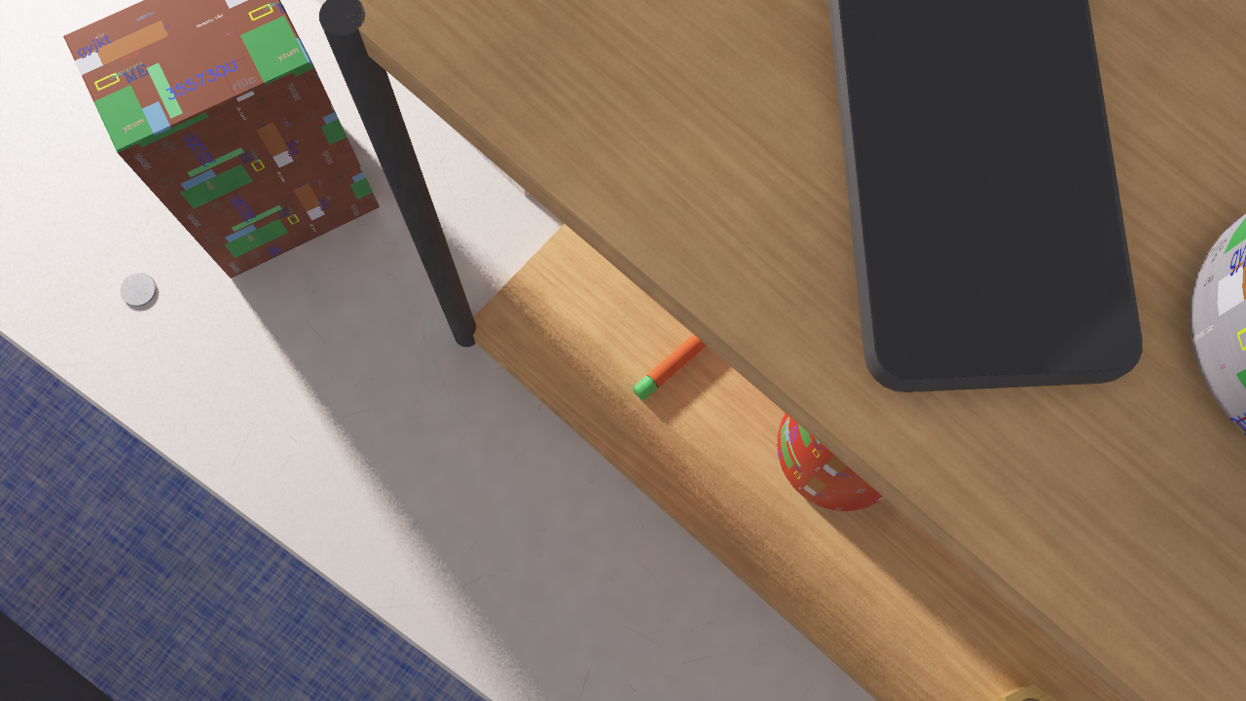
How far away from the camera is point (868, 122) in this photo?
349 mm

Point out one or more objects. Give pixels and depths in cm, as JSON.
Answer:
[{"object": "coin", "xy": [138, 289], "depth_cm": 69.0}]

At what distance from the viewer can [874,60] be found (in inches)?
13.93

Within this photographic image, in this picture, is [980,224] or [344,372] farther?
[344,372]

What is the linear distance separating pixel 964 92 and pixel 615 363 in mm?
340

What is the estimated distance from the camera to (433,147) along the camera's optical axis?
2.348 feet

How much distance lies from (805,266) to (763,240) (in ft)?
0.043

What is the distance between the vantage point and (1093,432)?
0.336 metres

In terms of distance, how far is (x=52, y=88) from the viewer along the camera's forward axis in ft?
2.369

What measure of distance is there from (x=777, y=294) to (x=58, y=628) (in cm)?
137.3

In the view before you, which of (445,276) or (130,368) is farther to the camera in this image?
(130,368)

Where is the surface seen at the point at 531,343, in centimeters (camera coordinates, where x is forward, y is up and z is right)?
(67.1, 0.4, -4.7)

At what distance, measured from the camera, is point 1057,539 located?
1.078 ft

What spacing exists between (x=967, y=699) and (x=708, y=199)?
375 mm

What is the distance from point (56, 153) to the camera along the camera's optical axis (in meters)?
0.712

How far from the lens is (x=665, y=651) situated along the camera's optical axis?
2.121 feet

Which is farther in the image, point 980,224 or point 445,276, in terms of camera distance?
point 445,276

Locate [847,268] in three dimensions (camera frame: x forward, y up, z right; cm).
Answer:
(34.7, 2.2, 6.0)
